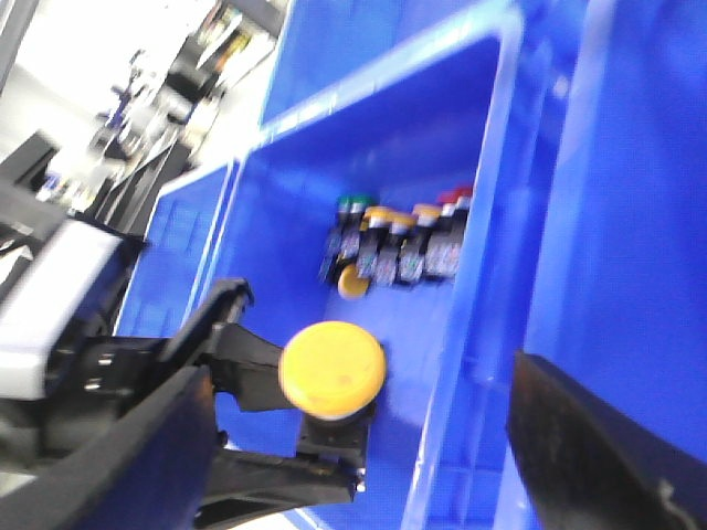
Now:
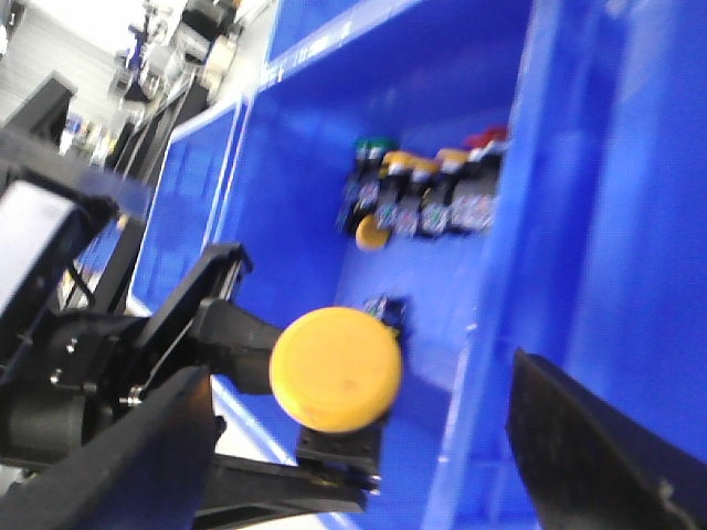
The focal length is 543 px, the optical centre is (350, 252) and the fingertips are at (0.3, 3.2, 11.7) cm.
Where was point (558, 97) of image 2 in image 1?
[513, 160]
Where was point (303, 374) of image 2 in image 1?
[308, 371]
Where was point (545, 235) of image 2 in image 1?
[502, 274]
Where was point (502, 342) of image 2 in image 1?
[467, 362]
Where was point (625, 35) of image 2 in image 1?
[565, 111]
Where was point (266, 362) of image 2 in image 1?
[271, 373]
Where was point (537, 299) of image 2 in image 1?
[497, 326]
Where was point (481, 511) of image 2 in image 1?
[451, 514]
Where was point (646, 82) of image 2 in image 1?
[579, 147]
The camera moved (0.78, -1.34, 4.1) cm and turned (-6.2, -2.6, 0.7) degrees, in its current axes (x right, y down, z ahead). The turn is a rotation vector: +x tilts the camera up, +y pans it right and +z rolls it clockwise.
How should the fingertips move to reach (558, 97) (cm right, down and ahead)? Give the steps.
Same point in image 1: (513, 160)
Lens distortion: small
Without the rotation = (513, 160) rotated by (6.2, 2.6, -0.7) degrees = (543, 94)
Shift in x = 543 - 558 = -15 px
Pixels from centre = 543 - 350 = 193 px
Depth = (focal length * move right - pixels from centre * move ahead) / shift = (543 * 0.78 - 193 * 4.1) / (-15) = (423.54 - 791.3) / (-15) = -367.76 / (-15) = 24.5 cm
Right of the camera = (x - centre x) * depth / focal length = (558 - 350) * 24.5 / 543 = 9.4 cm
Down from the camera = (y - centre y) * depth / focal length = (97 - 252) * 24.5 / 543 = -7.0 cm
Offset = (right, down, depth) - fingertips = (9.4, -7.0, 24.5) - (0.3, 3.2, 11.7) = (9.1, -10.2, 12.8) cm
Is that point where the fingertips would close? no
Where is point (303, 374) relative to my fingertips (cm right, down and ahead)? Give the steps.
Same point in image 1: (308, 371)
Lens distortion: small
Without the rotation = (308, 371) rotated by (6.2, 2.6, -0.7) degrees = (334, 311)
Shift in y = 311 - 374 = -63 px
Pixels from centre = 311 - 252 = 59 px
Depth = (focal length * move down - pixels from centre * move ahead) / shift = (543 * (-1.34) - 59 * 4.1) / (-63) = (-727.62 - 241.9) / (-63) = -969.52 / (-63) = 15.4 cm
Right of the camera = (x - centre x) * depth / focal length = (303 - 350) * 15.4 / 543 = -1.3 cm
Down from the camera = (y - centre y) * depth / focal length = (374 - 252) * 15.4 / 543 = 3.5 cm
Offset = (right, down, depth) - fingertips = (-1.3, 3.5, 15.4) - (0.3, 3.2, 11.7) = (-1.6, 0.3, 3.7) cm
Is that point where the fingertips would close? no
